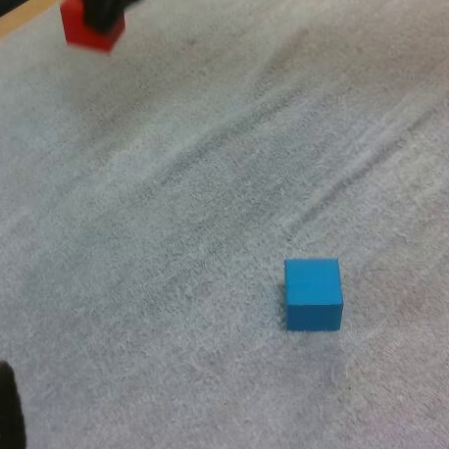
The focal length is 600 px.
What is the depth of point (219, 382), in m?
0.41
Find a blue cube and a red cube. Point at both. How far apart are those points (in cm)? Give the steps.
Blue cube: at (314, 292), depth ≈ 39.9 cm
Red cube: at (80, 31), depth ≈ 49.9 cm
Difference in the image plane ≈ 27.1 cm
Depth difference = 49.9 - 39.9 = 10.0 cm
Total distance = sqrt(difference in the image plane^2 + depth difference^2) = sqrt(27.1^2 + 10.0^2) = 28.9 cm
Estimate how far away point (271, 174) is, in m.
0.51
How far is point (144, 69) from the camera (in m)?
0.62
